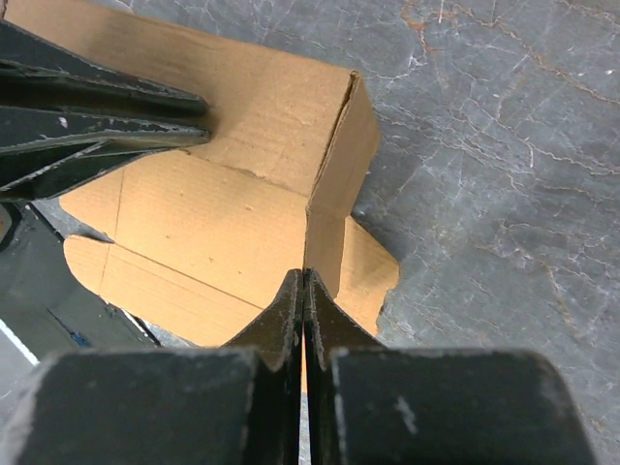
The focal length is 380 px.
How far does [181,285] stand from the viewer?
0.885ft

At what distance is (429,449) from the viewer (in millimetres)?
29

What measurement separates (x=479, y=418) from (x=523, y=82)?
0.743 ft

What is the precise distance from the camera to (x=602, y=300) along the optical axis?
218mm

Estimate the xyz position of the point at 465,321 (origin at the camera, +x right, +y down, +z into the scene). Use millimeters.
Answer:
(101, 56, 242)

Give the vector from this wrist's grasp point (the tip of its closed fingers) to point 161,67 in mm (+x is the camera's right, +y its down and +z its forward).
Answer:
(-59, -87, 8)

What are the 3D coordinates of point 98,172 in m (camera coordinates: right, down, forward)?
(-0.090, -0.026, 0.160)

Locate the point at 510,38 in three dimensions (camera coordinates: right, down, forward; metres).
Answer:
(0.109, -0.106, 0.203)

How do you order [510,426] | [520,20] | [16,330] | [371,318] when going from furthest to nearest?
[16,330] > [371,318] > [520,20] > [510,426]

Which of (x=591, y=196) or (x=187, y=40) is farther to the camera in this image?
(x=591, y=196)

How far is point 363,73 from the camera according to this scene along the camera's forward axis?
0.745ft

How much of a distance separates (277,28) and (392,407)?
25.0cm

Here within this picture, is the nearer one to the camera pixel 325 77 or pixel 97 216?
pixel 325 77

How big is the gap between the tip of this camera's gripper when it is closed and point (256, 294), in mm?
110

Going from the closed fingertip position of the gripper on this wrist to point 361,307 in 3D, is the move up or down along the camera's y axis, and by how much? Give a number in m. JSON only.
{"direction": "down", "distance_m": 0.032}

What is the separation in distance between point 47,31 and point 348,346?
0.621 feet

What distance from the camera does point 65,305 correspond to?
331 millimetres

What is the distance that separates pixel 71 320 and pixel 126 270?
100 mm

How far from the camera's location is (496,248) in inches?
8.96

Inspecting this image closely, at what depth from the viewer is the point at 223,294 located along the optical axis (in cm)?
26.0

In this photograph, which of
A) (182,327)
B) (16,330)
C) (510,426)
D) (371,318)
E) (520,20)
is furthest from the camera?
(16,330)

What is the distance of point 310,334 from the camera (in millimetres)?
88

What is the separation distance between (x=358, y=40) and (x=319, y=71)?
100mm

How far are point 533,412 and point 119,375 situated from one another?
3.5 cm

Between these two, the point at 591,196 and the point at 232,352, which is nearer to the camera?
the point at 232,352

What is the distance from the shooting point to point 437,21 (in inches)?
8.31

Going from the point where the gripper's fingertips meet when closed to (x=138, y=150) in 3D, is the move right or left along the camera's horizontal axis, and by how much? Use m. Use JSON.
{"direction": "left", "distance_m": 0.061}
